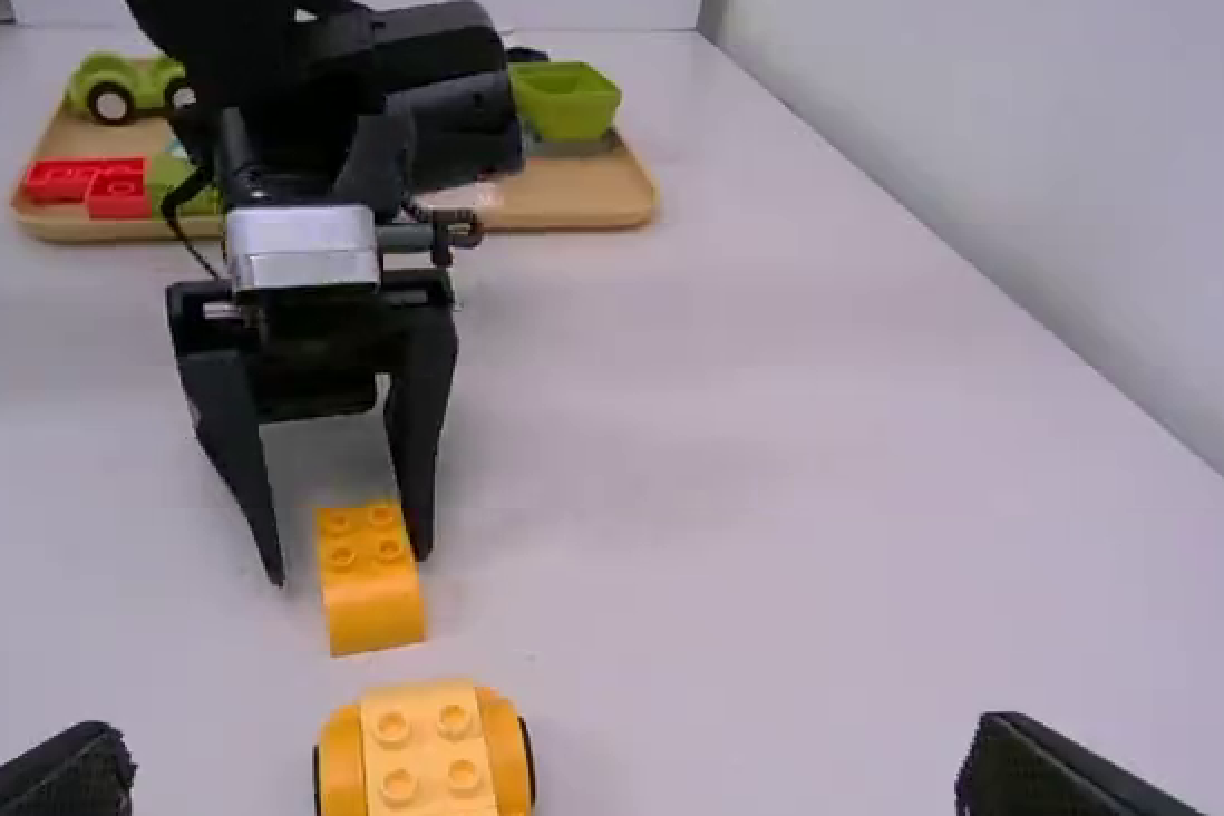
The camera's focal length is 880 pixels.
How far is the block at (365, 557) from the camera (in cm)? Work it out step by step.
True size ≈ 5.0 cm
Edges: (358, 508), (380, 647)
Apparent size = √((380 − 358)² + (647 − 508)²) = 141 px
Depth = focal length × true size / apparent size = 880 × 5.0 / 141 = 31.2 cm
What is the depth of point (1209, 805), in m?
0.277
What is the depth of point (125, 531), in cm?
32.6
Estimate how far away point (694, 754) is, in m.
0.276
